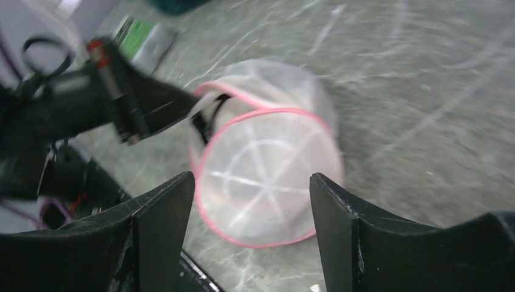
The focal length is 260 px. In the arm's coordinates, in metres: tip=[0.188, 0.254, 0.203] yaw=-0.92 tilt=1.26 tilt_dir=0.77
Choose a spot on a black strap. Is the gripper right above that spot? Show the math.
Black strap: pixel (204, 126)
Where the gripper would land: (303, 207)
Offset right in the image ~ -0.107 m
Offset up in the image ~ 0.097 m
Image right, in the arm's axes = (cos(yaw), sin(yaw)) = (cos(-0.92), sin(-0.92)) = (0.606, -0.796)
Image up, in the arm's axes = (-sin(yaw), cos(yaw)) = (0.796, 0.606)
Move = offset right * image right + offset up * image up = -0.107 * (0.606, -0.796) + 0.097 * (0.796, 0.606) = (0.012, 0.144) m
Goal = tip + move = (0.188, 0.254) + (0.012, 0.144) = (0.200, 0.398) m
Length of the move = sqrt(0.012**2 + 0.144**2) = 0.144 m
Lined up (within 0.02 m)? 0.144 >= 0.02, so no
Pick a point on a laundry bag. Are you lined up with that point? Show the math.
Laundry bag: pixel (263, 120)
Where the gripper would land: (303, 207)
Offset right in the image ~ -0.029 m
Offset up in the image ~ 0.085 m
Image right, in the arm's axes = (cos(yaw), sin(yaw)) = (cos(-0.92), sin(-0.92)) = (0.606, -0.796)
Image up, in the arm's axes = (-sin(yaw), cos(yaw)) = (0.796, 0.606)
Move = offset right * image right + offset up * image up = -0.029 * (0.606, -0.796) + 0.085 * (0.796, 0.606) = (0.050, 0.075) m
Goal = tip + move = (0.188, 0.254) + (0.050, 0.075) = (0.238, 0.329) m
Length of the move = sqrt(0.050**2 + 0.075**2) = 0.090 m
Lined up (within 0.02 m)? 0.090 >= 0.02, so no
